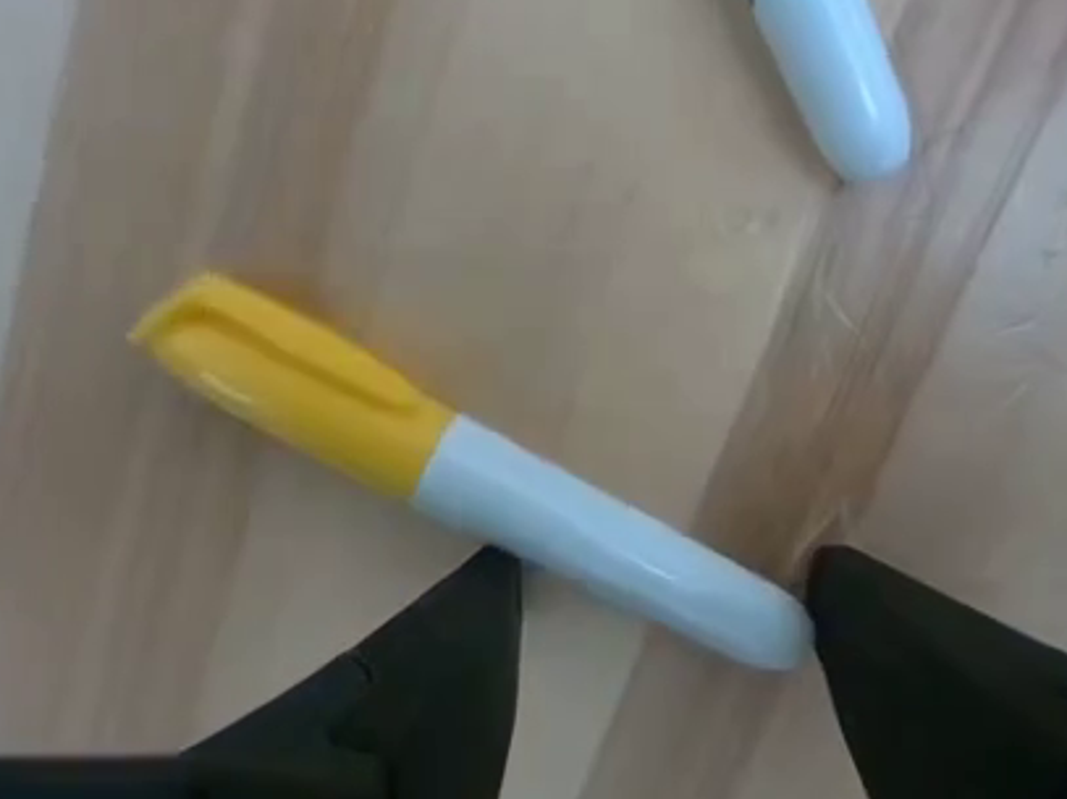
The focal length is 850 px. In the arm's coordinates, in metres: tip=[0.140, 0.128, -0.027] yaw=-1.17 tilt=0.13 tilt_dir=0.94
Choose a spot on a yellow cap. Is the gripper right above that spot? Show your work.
Yellow cap: pixel (305, 391)
Where the gripper would land: (671, 571)
Gap right in the image: about -0.038 m
Gap up in the image: about 0.027 m
Image right, in the arm's axes = (cos(yaw), sin(yaw)) = (cos(-1.17), sin(-1.17)) = (0.390, -0.921)
Image up, in the arm's axes = (-sin(yaw), cos(yaw)) = (0.921, 0.390)
Move = gap right * image right + gap up * image up = -0.038 * (0.390, -0.921) + 0.027 * (0.921, 0.390) = (0.010, 0.046) m
New position = tip + move = (0.140, 0.128) + (0.010, 0.046) = (0.150, 0.174) m
Distance to move = sqrt(0.010^2 + 0.046^2) = 0.047 m
Lined up (within 0.02 m)? 0.047 >= 0.02, so no
